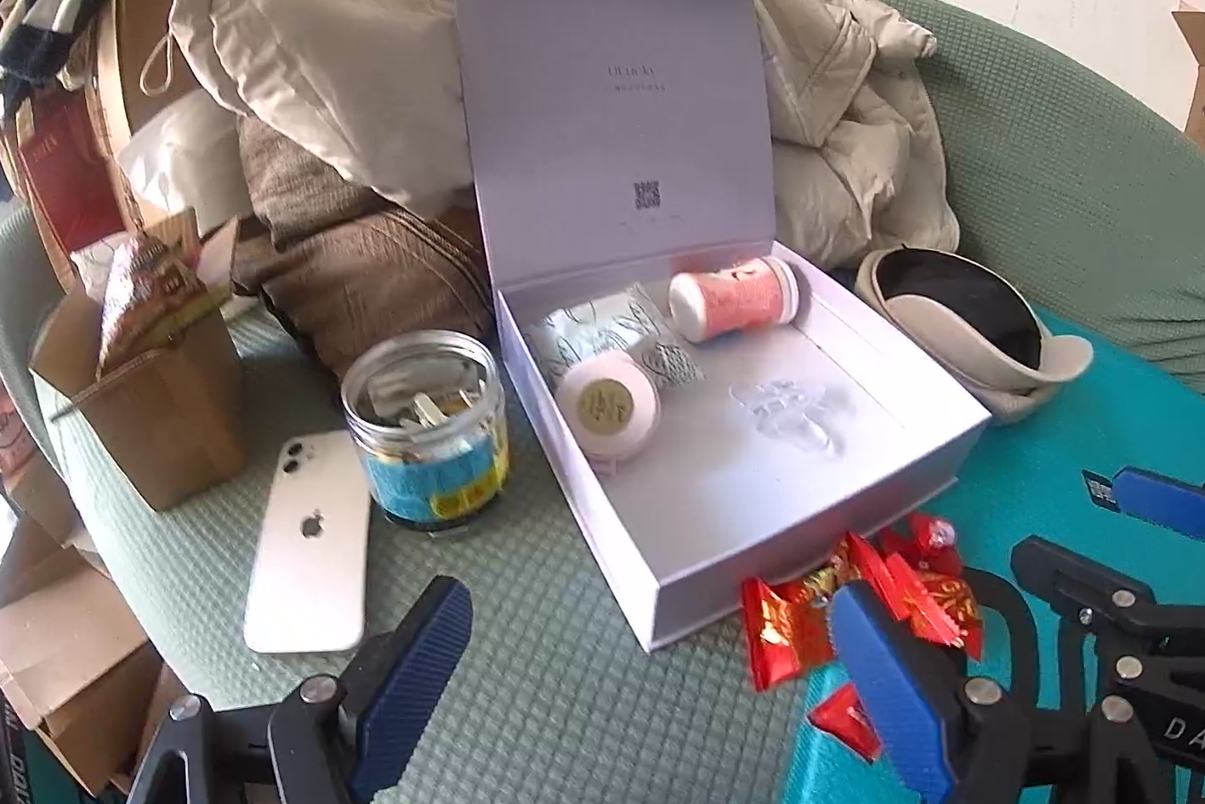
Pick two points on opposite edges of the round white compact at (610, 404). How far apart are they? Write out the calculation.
True span ~ 5.6 cm
Edge pixels: (586, 359), (636, 452)
Apparent span = sqrt((636 - 586)**2 + (452 - 359)**2) = 106 px
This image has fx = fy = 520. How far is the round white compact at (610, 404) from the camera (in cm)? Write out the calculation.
Depth = focal length * true span / apparent span = 520 * 5.6 / 106 = 27.5 cm
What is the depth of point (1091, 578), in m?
0.106
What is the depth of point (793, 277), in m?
0.360
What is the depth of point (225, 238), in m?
0.248
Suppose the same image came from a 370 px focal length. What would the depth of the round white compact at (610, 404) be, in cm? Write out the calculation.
Depth = focal length * true span / apparent span = 370 * 5.6 / 106 = 19.5 cm
